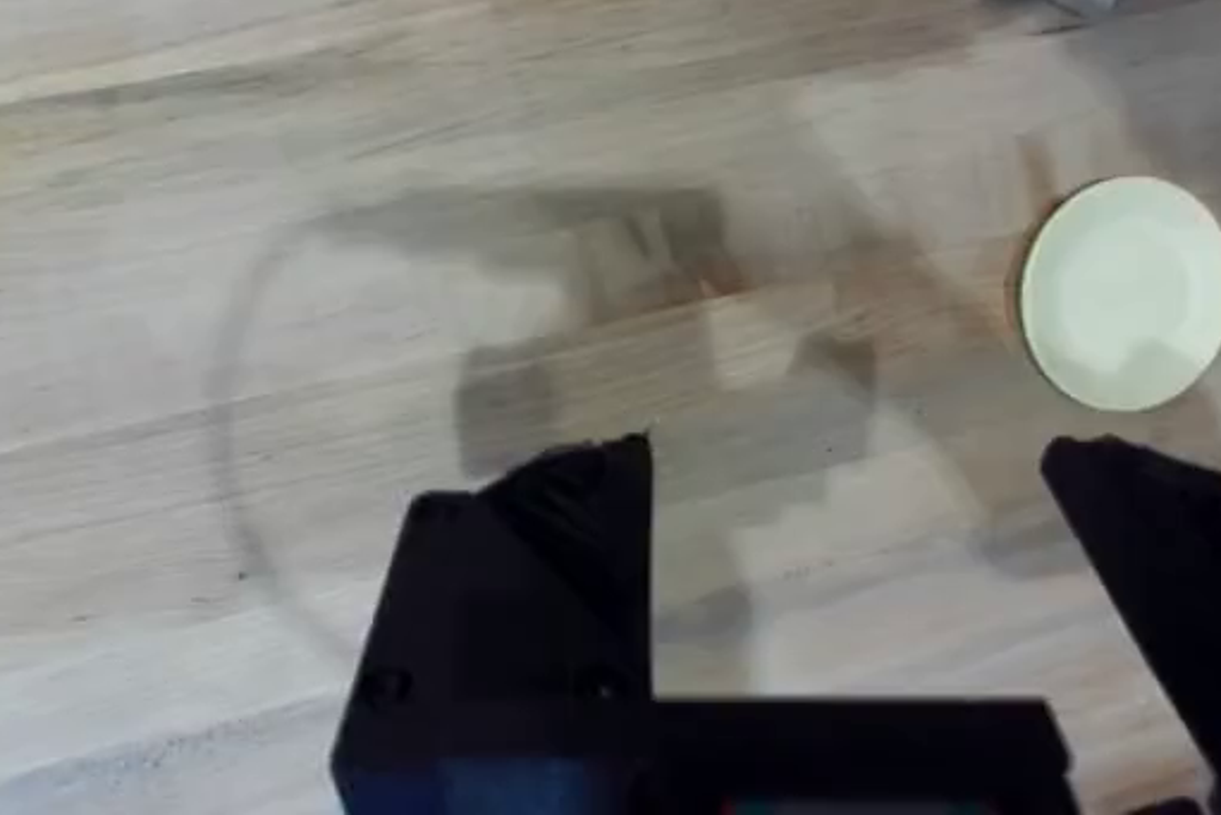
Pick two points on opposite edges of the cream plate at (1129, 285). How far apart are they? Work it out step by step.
True size ≈ 11.4 cm
Edges: (1127, 178), (1127, 409)
Apparent size = 409 - 178 = 231 px
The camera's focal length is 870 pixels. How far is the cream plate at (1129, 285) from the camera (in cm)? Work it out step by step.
Distance = focal length × true size / apparent size = 870 × 11.4 / 231 = 42.9 cm
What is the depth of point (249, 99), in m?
0.366
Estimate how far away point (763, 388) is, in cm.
41.3
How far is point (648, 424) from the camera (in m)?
0.406
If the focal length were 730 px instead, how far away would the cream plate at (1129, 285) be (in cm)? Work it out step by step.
Distance = focal length × true size / apparent size = 730 × 11.4 / 231 = 36.0 cm
